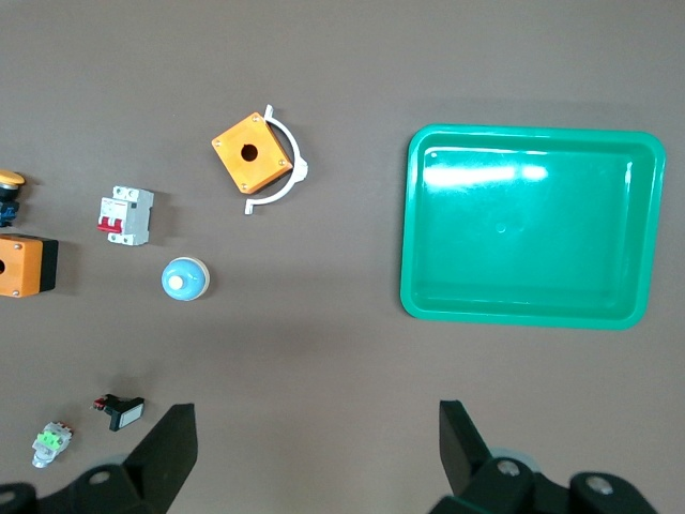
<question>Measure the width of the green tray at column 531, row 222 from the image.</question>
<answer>I'd say 32.8 cm.</answer>
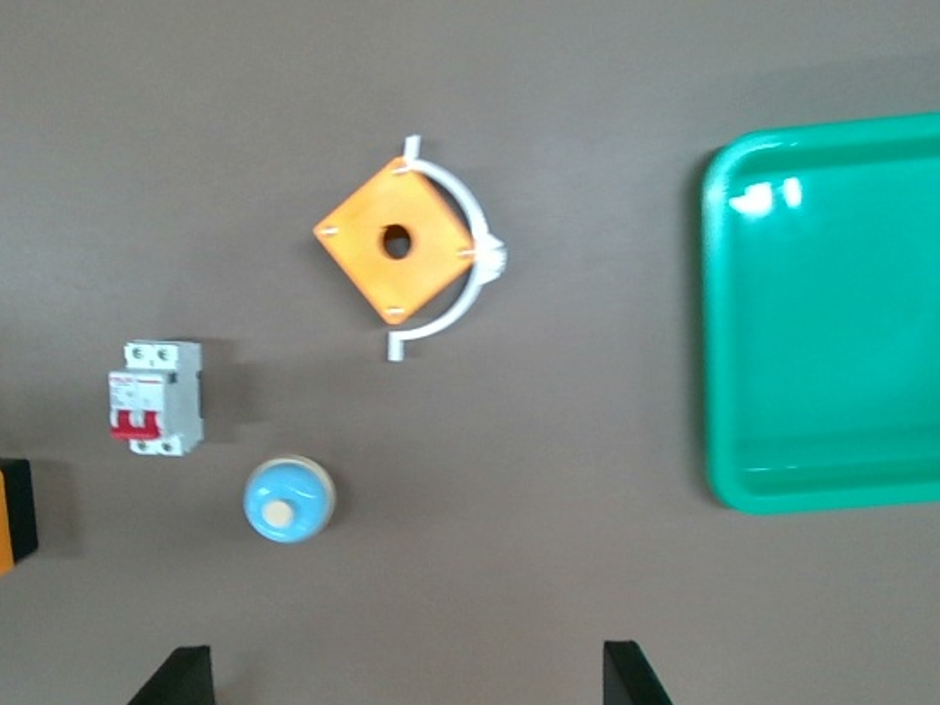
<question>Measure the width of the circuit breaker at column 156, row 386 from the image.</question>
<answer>I'd say 6.2 cm.</answer>
